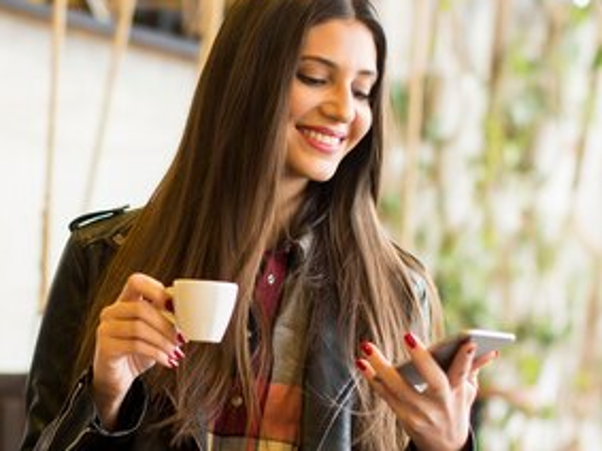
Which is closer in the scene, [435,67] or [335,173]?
[335,173]

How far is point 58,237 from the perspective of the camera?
325 cm

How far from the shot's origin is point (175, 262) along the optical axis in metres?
1.98

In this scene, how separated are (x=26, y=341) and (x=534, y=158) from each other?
6.18 ft

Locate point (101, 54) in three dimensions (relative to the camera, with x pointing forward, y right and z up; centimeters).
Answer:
(328, -41, 36)

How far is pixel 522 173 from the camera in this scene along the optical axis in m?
4.50

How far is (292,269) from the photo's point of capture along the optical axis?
205cm

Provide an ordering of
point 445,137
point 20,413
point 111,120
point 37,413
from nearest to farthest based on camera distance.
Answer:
point 37,413 < point 20,413 < point 111,120 < point 445,137

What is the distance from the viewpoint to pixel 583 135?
4.49 meters

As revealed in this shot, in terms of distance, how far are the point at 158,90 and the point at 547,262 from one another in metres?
1.54

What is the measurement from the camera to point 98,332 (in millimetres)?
1664

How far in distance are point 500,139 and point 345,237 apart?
2.43 m

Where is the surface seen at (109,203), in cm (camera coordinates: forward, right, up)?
(335, -41, 5)

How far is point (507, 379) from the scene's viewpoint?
15.0 ft

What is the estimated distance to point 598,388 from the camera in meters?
4.82

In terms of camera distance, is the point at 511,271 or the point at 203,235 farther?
the point at 511,271

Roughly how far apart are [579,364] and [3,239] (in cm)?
217

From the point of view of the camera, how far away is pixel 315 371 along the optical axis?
1969mm

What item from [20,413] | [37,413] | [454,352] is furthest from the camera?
[20,413]

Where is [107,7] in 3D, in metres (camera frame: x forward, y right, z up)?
(3.62, -0.44, 0.50)

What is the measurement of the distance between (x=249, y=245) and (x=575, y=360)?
2880 mm

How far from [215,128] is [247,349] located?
286 millimetres

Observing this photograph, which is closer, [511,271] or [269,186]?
[269,186]
